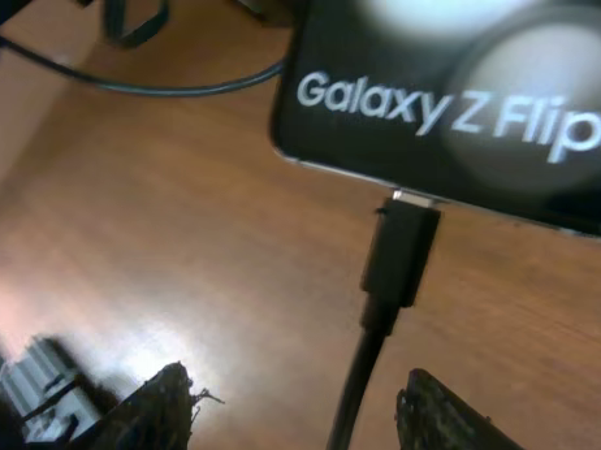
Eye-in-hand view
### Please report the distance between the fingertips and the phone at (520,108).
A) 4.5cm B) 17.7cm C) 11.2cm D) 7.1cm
D

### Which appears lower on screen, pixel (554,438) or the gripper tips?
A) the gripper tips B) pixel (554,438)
B

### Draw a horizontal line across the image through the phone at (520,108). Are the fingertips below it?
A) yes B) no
A

